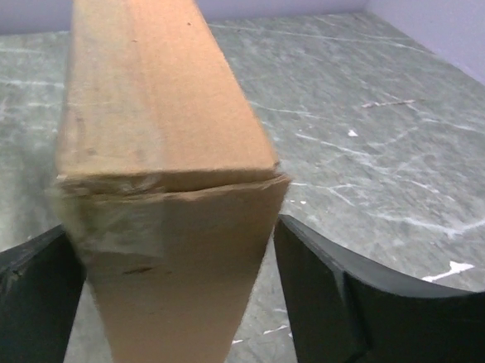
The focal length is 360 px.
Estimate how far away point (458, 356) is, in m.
0.051
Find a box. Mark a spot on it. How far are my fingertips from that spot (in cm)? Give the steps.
Where the fingertips would meet: at (184, 223), depth: about 14.9 cm
Box: at (169, 192), depth: about 9.5 cm
Ahead = object depth - fingertip depth = 9.5 - 14.9 = -5.4 cm
Right of the fingertips: about -0.2 cm
Down from the fingertips: about -1.5 cm
Distance = sqrt(ahead^2 + right^2 + down^2) = sqrt((-5.4)^2 + (-0.2)^2 + (-1.5)^2) = 5.6 cm
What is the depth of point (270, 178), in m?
0.099
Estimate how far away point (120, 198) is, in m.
0.093
